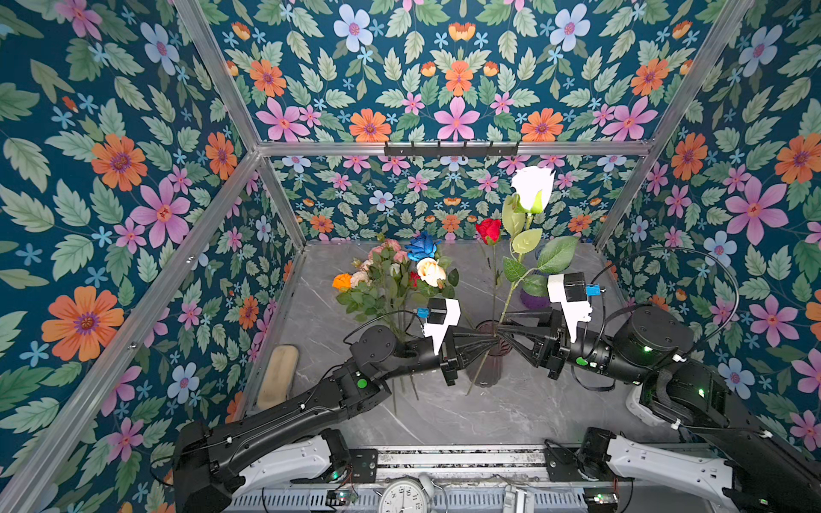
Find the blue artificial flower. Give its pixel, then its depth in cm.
(424, 246), 61.1 cm
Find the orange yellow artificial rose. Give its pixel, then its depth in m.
(342, 281), 1.050 m
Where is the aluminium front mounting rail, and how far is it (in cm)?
(452, 457), 77.2 cm
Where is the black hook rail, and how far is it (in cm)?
(485, 150), 93.8 cm
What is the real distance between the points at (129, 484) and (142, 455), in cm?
4.8
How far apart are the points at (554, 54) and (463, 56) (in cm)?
22.2
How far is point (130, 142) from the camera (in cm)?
58.3
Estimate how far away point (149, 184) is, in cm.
62.5
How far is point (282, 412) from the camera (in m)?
0.46
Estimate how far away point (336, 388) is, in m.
0.50
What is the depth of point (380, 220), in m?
1.18
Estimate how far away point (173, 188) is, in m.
0.68
